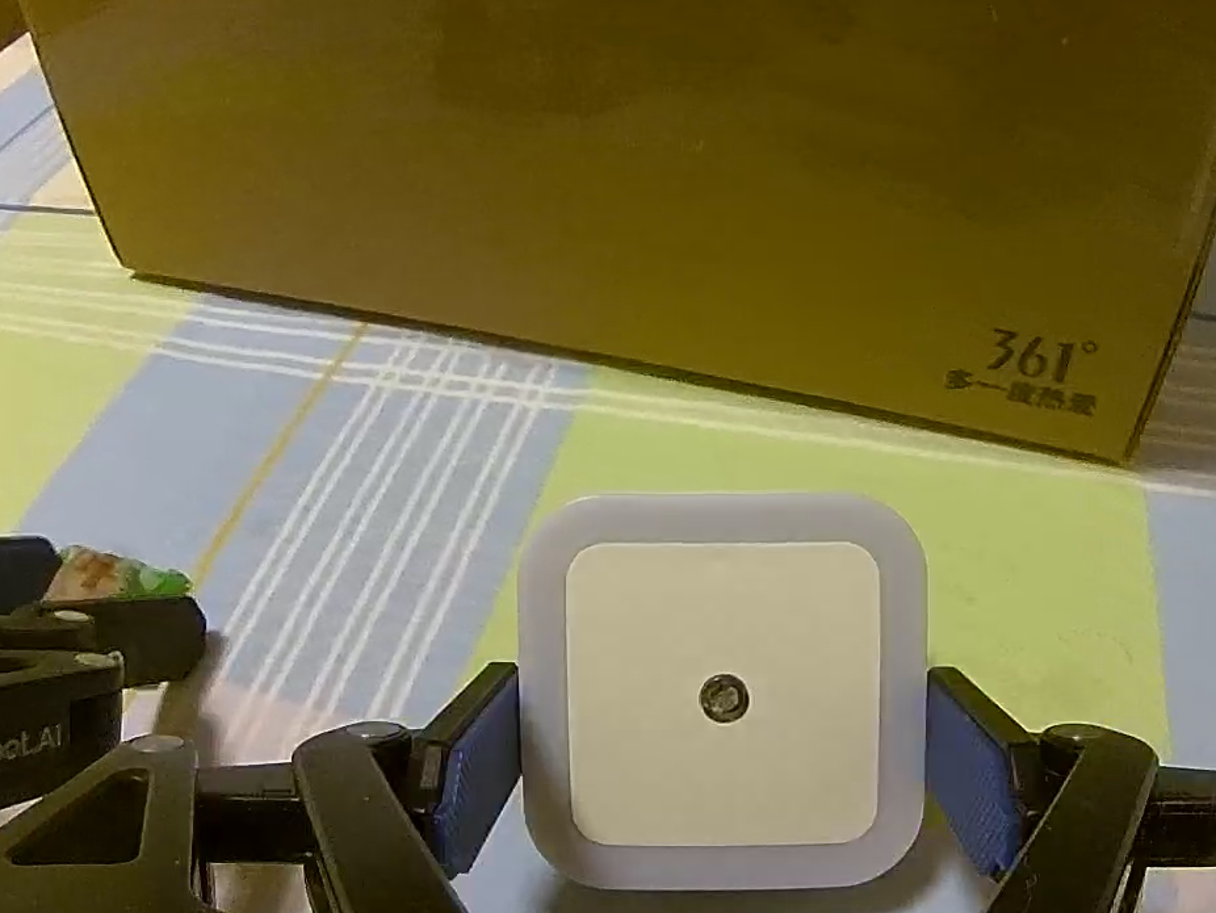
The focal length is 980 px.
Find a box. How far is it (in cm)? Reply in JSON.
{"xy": [801, 78], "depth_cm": 18.3}
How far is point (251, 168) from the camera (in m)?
0.24
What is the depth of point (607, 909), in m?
0.16
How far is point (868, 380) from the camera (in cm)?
23.8
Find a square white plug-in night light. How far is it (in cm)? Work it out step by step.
Pixel: (721, 658)
Edges: (722, 495), (722, 887)
Span in the image = 887 − 495 = 392 px
True span ≈ 5.5 cm
Depth = focal length × true span / span in the image = 980 × 5.5 / 392 = 13.8 cm
